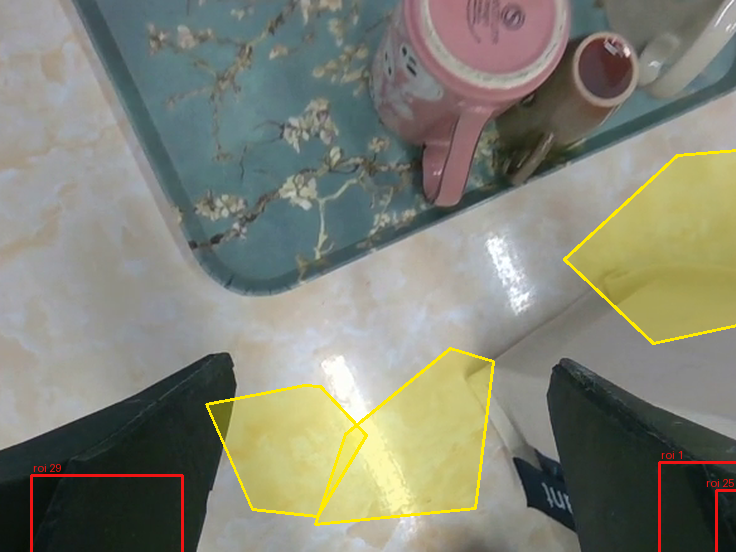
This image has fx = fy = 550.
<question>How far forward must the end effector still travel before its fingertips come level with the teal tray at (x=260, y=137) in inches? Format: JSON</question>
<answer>{"result_in": 9.2}</answer>
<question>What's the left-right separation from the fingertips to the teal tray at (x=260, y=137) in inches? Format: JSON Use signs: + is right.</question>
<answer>{"right_in": -3.3}</answer>
